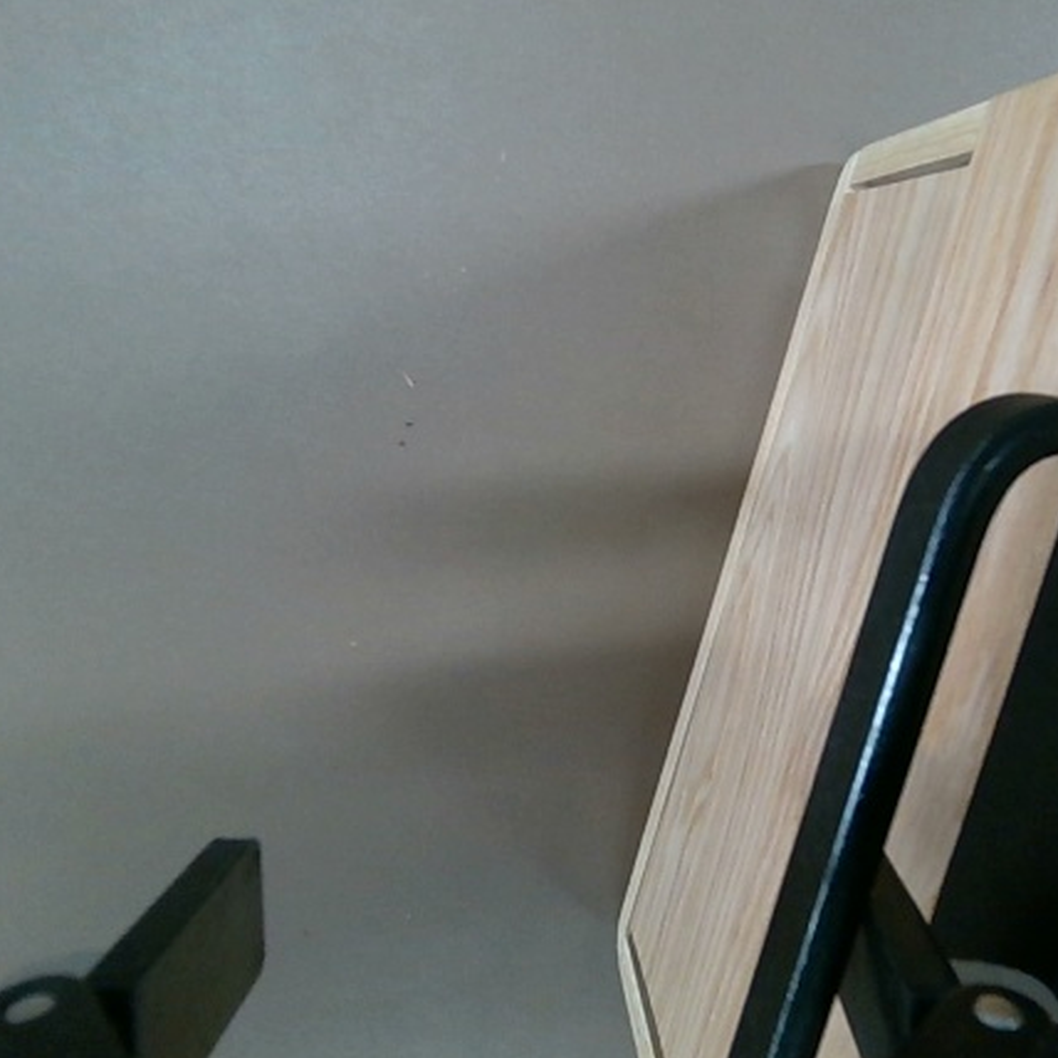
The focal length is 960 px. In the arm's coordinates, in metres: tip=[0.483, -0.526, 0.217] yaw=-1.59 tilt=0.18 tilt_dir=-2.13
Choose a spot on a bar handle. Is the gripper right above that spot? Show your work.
Bar handle: at (896, 713)
Going straight down, the gripper lands at: (487, 498)
Offset right in the picture ~ 0.042 m
Offset up in the picture ~ 0.035 m, ignoring height (the point only appears below the landing spot because of the viewpoint)
Picture right, in the arm's axes = (cos(yaw), sin(yaw)) = (cos(-1.59), sin(-1.59)) = (-0.019, -1.000)
Picture up, in the arm's axes = (-sin(yaw), cos(yaw)) = (1.000, -0.019)
Move = offset right * picture right + offset up * picture up = 0.042 * (-0.019, -1.000) + 0.035 * (1.000, -0.019) = (0.034, -0.043) m
New position = tip + move = (0.483, -0.526) + (0.034, -0.043) = (0.517, -0.569) m
Distance to move = sqrt(0.034**2 + (-0.043)**2) = 0.055 m
Lined up (within 0.02 m)? 0.055 >= 0.02, so no
